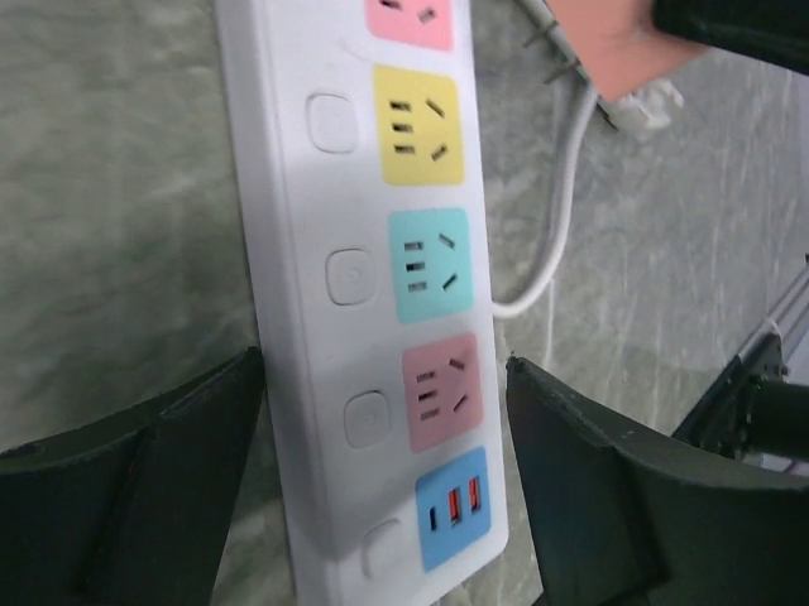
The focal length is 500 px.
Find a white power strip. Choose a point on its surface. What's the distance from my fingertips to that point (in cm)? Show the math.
Where the fingertips would meet: at (383, 365), depth ≈ 14.9 cm
White power strip: at (352, 106), depth ≈ 13.6 cm
Ahead = object depth - fingertip depth = 13.6 - 14.9 = -1.3 cm
Right of the fingertips ≈ -0.8 cm
Down from the fingertips ≈ -7.3 cm
Distance = √(ahead² + right² + down²) = √((-1.3)² + (-0.8)² + (-7.3)²) = 7.5 cm
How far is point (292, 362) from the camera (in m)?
0.134
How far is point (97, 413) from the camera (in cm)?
12.8
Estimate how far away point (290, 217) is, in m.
0.127
